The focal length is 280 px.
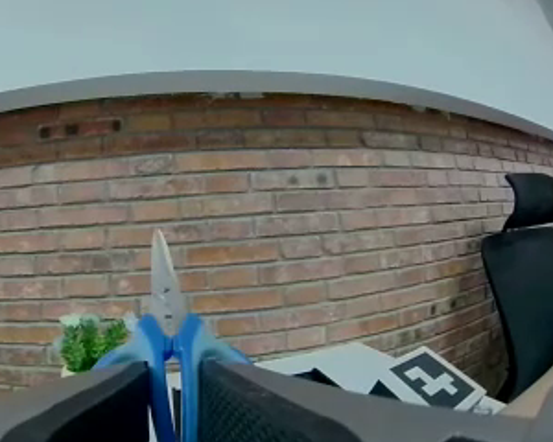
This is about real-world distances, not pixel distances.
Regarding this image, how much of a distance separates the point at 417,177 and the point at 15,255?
1.239m

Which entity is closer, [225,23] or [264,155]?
[225,23]

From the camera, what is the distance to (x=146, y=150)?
644 millimetres

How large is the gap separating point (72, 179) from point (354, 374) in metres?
0.825

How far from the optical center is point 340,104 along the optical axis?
34.57 inches

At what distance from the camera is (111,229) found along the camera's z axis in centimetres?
59.3

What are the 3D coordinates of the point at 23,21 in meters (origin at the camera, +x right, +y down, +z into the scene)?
(-0.570, -0.527, 0.409)

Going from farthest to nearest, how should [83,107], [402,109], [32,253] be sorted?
[402,109]
[83,107]
[32,253]

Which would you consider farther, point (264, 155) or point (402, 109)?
point (402, 109)

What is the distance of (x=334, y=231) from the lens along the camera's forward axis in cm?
82.2

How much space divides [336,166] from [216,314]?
53.4 centimetres

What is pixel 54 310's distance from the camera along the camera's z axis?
0.518m

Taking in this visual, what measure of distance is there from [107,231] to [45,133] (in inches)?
12.92

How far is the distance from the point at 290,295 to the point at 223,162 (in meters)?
0.393

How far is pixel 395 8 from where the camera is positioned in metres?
0.853

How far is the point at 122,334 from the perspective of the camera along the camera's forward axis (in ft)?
1.478

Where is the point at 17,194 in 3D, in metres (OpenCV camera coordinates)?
(-0.644, -0.077, 0.501)

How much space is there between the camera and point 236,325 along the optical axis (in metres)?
0.692

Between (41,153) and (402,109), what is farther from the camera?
(402,109)

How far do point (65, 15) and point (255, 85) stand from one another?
51.4cm

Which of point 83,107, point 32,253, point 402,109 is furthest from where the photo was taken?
point 402,109

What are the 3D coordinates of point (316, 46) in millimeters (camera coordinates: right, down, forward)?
(126, -443, 689)

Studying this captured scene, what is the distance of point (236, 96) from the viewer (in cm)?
74.9
